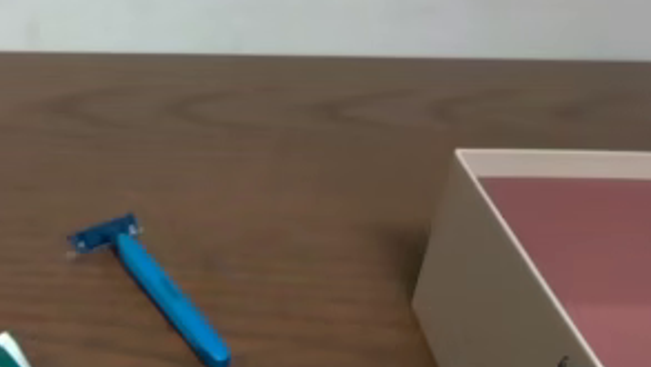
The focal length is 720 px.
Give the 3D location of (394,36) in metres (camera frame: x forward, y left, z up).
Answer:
(0.651, -0.057, 0.129)

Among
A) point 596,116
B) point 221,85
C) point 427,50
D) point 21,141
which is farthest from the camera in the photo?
point 427,50

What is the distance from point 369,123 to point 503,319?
28.3cm

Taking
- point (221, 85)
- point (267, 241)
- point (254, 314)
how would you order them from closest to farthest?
point (254, 314), point (267, 241), point (221, 85)

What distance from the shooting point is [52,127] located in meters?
0.477

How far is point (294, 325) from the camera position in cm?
35.7

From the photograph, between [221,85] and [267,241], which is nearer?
[267,241]

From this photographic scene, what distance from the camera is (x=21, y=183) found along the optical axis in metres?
0.416

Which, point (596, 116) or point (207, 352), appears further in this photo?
point (596, 116)

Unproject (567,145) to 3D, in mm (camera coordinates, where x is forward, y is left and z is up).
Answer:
(562, -170, 28)

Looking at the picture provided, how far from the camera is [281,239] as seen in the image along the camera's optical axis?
16.30 inches

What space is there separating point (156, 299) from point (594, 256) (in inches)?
8.50

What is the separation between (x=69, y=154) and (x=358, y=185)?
18.8 centimetres

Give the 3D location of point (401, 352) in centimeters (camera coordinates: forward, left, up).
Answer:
(35.6, -3.3, -7.9)

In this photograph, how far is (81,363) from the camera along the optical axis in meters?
0.312

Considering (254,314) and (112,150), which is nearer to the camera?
(254,314)

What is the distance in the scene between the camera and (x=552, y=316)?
25.3cm

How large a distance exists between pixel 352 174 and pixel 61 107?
0.214 m

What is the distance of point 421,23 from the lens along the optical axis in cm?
65.0

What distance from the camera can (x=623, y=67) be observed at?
0.706m

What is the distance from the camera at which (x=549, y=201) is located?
0.359 m

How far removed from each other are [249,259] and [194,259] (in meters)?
0.030
